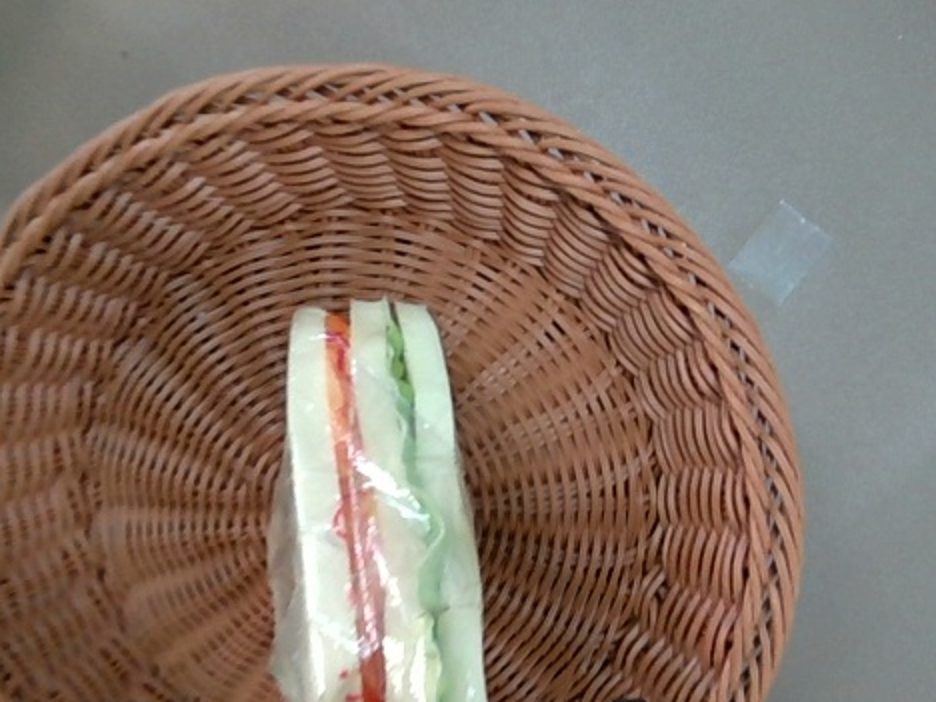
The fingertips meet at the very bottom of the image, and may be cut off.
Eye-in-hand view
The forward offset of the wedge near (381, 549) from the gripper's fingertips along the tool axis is 5.0 cm.
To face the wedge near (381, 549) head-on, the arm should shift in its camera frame up.
